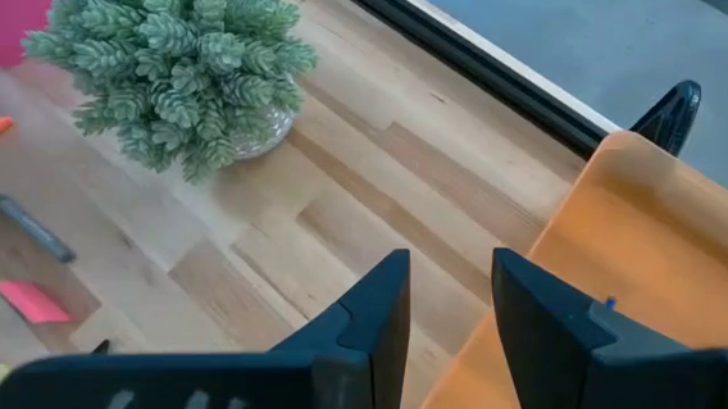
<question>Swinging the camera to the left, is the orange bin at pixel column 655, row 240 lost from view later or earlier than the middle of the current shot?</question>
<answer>Earlier.</answer>
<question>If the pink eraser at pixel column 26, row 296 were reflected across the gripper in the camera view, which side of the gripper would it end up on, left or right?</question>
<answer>Right.</answer>
